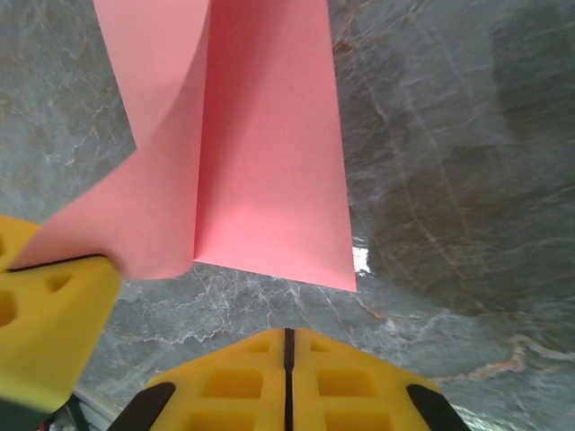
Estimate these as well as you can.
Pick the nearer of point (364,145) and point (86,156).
point (364,145)
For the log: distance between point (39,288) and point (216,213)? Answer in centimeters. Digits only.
6.3
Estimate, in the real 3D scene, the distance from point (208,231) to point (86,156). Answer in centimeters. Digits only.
8.8
